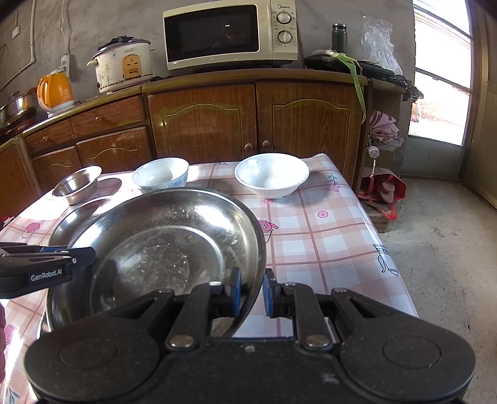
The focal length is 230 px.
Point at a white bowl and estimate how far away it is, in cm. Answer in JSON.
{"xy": [271, 176], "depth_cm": 52.4}
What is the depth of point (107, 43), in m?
0.652
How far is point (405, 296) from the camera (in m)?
0.253
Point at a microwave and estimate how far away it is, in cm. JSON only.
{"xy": [225, 31], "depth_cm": 59.5}
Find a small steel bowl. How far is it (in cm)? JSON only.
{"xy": [81, 190], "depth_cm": 47.3}
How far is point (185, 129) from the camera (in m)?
0.741
